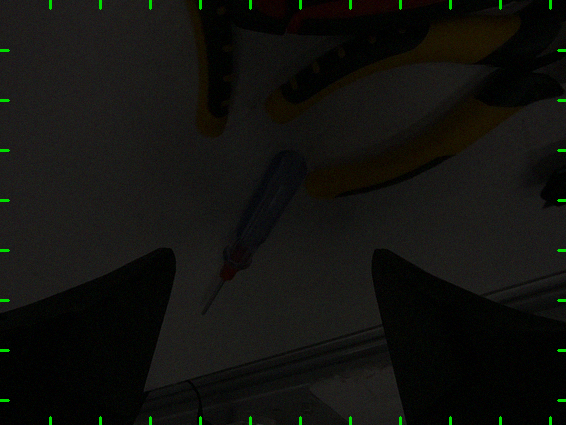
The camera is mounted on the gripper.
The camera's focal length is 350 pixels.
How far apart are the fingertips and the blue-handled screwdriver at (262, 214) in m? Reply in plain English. 0.02 m in a straight line.
